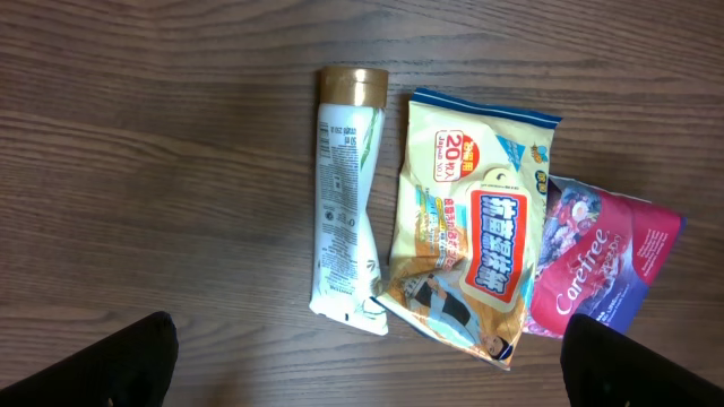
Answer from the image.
Input: Is the tube at pixel (x=345, y=286) at a distance of less than 10 inches from the tips of the gripper fingers?
Output: Yes.
Input: Is the yellow packet at pixel (x=473, y=175) at a distance of less than 5 inches from the tips of the gripper fingers?
Output: No.
Input: Is the shiny gold cap at pixel (x=353, y=85) at a distance of less than 13 inches from the tips of the gripper fingers?
Output: Yes.
